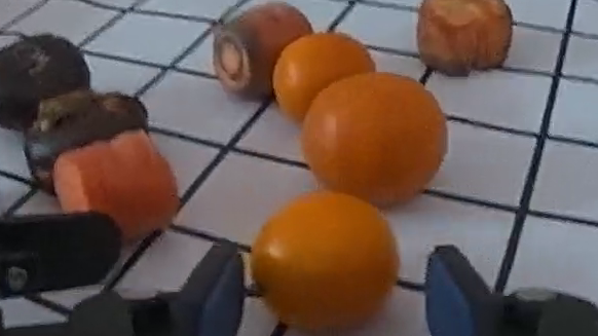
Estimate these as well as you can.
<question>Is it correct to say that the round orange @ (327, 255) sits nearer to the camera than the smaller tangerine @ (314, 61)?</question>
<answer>Yes</answer>
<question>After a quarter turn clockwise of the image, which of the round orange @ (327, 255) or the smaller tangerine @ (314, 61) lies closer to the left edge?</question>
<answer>The round orange</answer>
